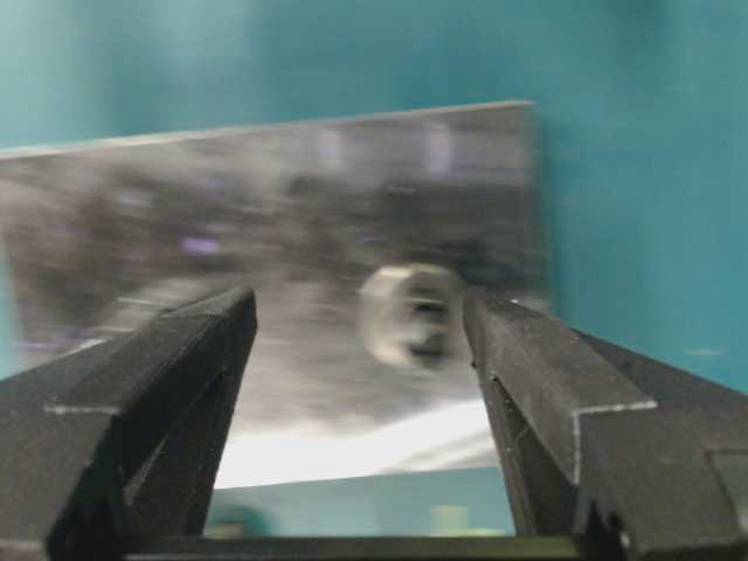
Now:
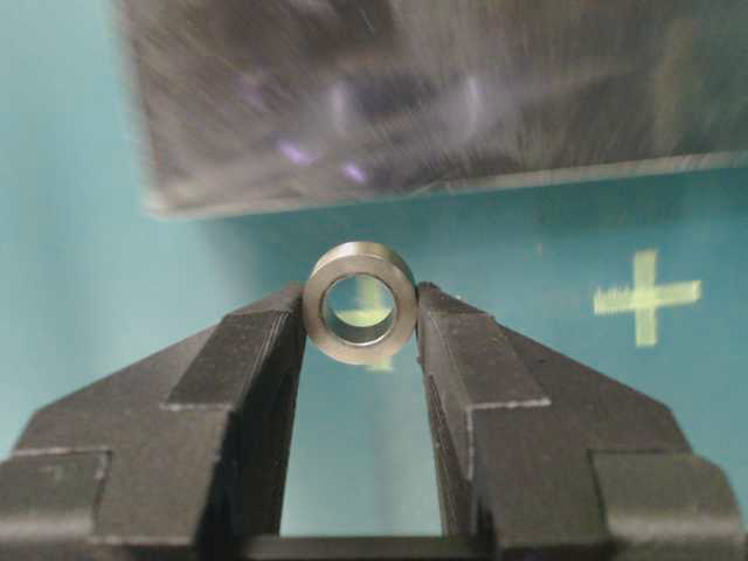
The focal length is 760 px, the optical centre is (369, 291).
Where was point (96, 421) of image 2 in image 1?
on the gripper
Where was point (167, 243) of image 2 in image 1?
hidden
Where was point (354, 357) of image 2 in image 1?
out of view
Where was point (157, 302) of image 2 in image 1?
hidden
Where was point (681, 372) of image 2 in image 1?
out of view
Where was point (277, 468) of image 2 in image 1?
on the gripper
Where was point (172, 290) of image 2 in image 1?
hidden
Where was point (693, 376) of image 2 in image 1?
out of view
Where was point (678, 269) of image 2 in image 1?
[478, 516]
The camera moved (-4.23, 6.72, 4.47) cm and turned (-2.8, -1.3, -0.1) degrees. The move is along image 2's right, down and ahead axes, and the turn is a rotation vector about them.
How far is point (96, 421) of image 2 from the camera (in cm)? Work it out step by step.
Match in image 1: it moves with the camera, so can't triangulate
Depth ≈ 8.6 cm
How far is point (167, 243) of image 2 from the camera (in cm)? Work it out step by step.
Match in image 1: hidden, so can't triangulate
Depth ≈ 21.0 cm
